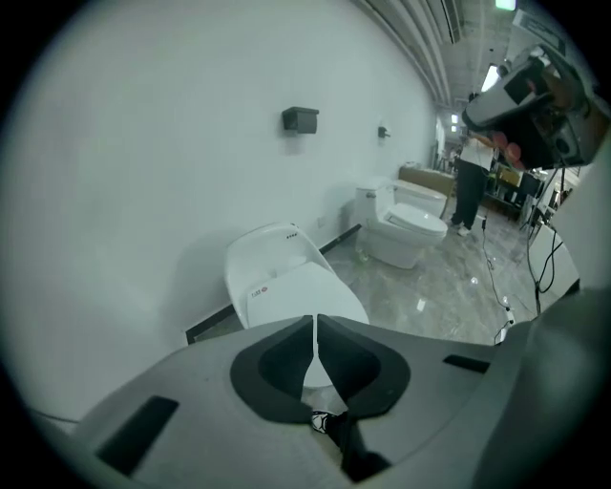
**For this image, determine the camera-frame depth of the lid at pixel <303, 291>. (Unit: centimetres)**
50.9 centimetres

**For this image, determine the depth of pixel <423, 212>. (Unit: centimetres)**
98.2 centimetres

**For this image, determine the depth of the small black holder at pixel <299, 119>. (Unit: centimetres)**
58.3 centimetres

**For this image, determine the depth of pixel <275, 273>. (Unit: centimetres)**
59.7 centimetres

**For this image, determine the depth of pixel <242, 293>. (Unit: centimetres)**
49.4 centimetres

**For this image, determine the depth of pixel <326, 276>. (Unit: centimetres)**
56.6 centimetres

